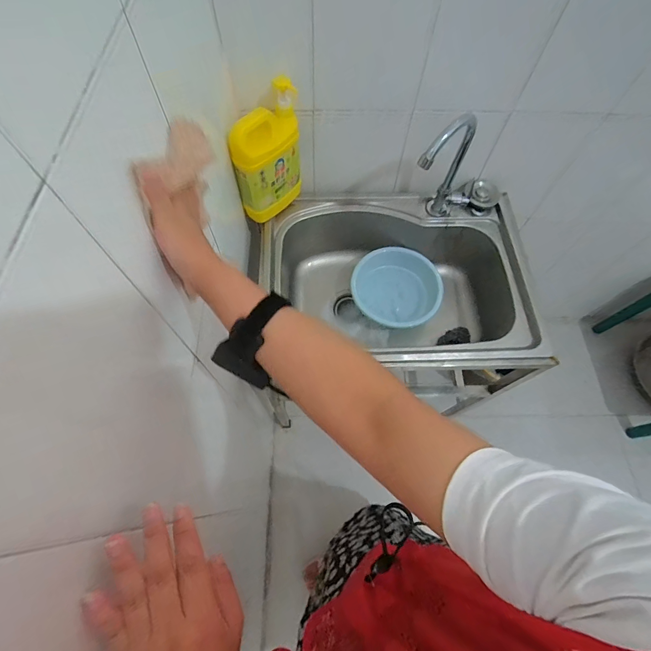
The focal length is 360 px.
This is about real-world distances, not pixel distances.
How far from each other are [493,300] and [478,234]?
16.5 cm

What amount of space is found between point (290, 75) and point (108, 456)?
682mm

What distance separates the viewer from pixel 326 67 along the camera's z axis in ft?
2.111

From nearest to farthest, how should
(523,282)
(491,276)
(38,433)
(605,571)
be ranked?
1. (605,571)
2. (38,433)
3. (523,282)
4. (491,276)

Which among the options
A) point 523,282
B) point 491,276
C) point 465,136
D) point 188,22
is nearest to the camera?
point 188,22

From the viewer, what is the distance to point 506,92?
2.310ft

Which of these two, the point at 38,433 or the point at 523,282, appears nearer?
the point at 38,433

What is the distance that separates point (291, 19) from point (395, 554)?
834mm

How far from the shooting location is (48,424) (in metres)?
0.248

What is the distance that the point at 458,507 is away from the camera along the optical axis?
228mm

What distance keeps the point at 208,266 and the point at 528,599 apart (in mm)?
348

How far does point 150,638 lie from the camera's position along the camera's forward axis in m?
0.254

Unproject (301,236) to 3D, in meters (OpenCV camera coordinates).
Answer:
(-0.064, -0.232, 0.929)

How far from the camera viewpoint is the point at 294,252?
3.088 feet

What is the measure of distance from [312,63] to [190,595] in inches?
30.40

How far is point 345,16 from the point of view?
0.577 metres

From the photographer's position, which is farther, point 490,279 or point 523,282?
point 490,279

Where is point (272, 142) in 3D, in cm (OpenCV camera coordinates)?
(-10.0, -34.8, 67.6)

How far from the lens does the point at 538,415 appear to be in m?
1.474

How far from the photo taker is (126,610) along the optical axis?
0.257m

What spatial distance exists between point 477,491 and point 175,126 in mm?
443

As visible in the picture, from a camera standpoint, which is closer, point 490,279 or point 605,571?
point 605,571

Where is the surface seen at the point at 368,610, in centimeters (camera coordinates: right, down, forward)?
(5.1, 33.6, 41.9)
